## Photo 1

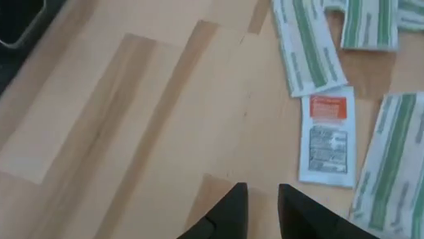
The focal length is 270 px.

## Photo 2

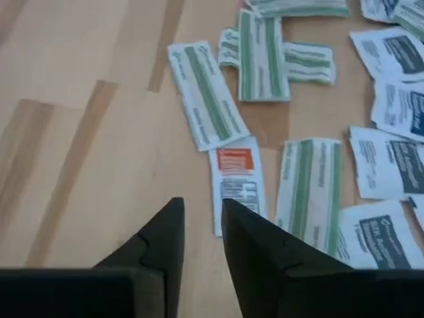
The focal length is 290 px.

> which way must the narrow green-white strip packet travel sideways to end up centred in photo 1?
Left
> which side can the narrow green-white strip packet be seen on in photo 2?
Right
